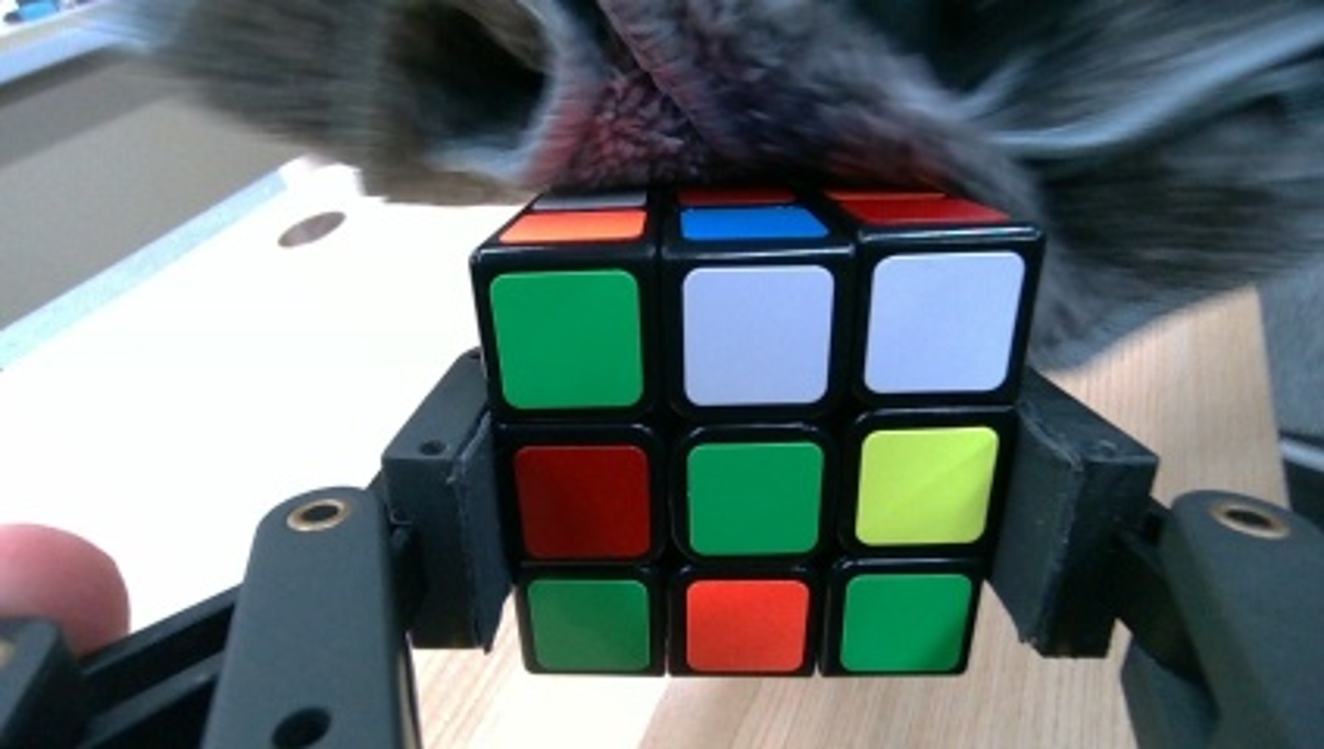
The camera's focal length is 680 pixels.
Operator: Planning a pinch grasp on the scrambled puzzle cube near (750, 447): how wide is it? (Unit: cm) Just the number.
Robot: 6.1
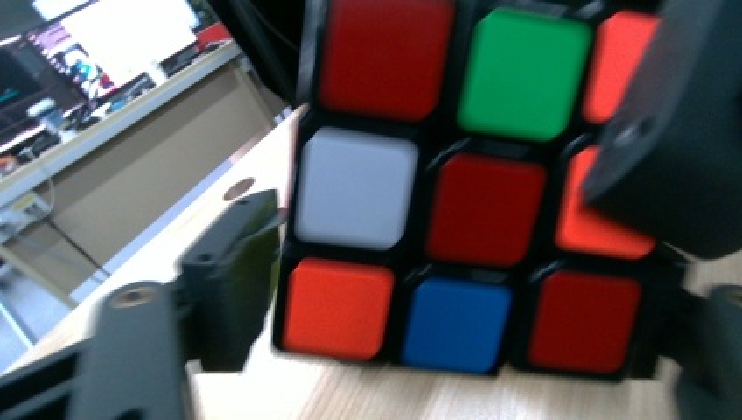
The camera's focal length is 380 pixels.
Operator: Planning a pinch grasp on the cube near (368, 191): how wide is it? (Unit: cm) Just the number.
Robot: 2.4
